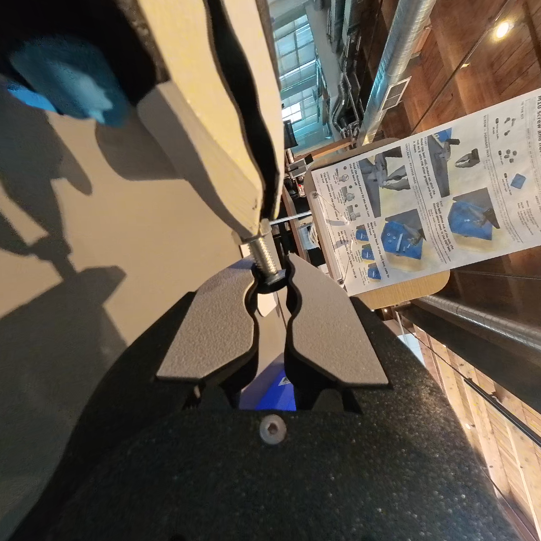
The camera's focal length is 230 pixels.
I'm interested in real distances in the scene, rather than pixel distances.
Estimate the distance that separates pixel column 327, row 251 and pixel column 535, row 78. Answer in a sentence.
Measured in 3D, the distance from pixel column 327, row 251 to pixel column 535, row 78 is 378.7 cm.
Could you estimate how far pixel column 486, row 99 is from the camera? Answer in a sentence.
Pixel column 486, row 99 lies at roughly 282.0 cm from the camera.
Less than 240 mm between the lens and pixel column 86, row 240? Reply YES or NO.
YES
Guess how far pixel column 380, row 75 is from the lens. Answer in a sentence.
The z-distance from the camera to pixel column 380, row 75 is 372.4 cm.
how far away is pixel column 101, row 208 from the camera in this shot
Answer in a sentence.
Pixel column 101, row 208 lies at roughly 15.6 cm from the camera.
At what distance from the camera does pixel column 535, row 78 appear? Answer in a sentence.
Seen from the camera, pixel column 535, row 78 lies at a depth of 236.5 cm.
